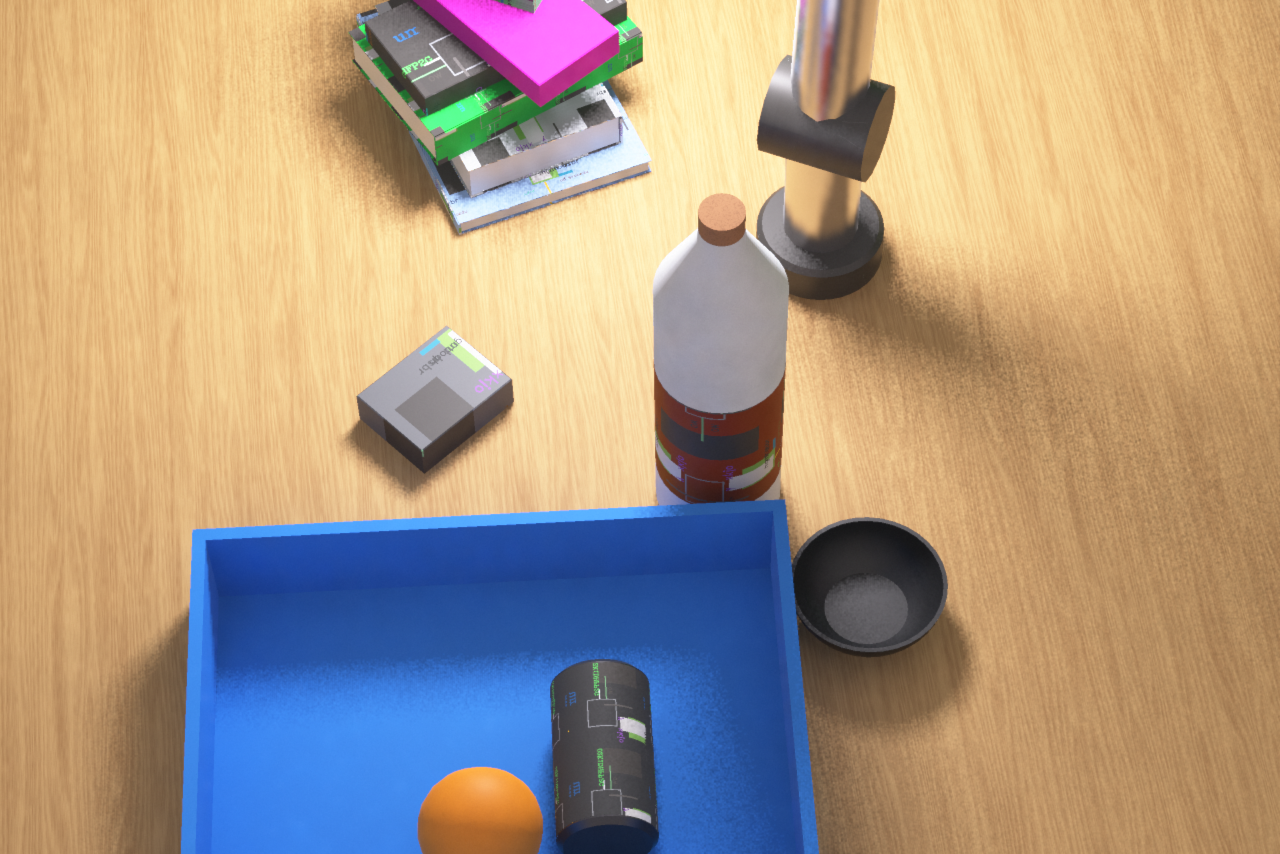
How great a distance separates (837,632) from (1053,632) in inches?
5.82

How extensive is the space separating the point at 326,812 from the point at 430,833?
0.109 m

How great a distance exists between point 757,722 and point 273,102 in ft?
2.170

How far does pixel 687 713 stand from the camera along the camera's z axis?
2086 mm

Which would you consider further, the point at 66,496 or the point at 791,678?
the point at 66,496

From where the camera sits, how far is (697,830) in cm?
203.6

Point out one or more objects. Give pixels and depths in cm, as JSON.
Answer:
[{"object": "can", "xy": [603, 759], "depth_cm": 199.2}, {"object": "bottle", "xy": [719, 363], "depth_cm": 199.6}]

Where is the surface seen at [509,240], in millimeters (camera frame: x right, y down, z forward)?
(-98, -140, 2323)

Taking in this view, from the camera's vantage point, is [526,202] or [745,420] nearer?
[745,420]

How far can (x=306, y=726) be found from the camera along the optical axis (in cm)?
208.4

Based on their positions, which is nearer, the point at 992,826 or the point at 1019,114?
the point at 992,826

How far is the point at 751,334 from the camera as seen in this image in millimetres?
1979

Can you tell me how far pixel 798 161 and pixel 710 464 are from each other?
240 millimetres

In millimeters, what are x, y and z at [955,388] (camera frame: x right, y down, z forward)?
(228, -28, 2240)

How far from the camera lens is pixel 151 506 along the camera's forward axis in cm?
219.1

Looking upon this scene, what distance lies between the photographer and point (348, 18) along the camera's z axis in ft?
8.049

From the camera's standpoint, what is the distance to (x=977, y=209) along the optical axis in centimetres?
233.5

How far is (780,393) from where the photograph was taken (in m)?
2.068
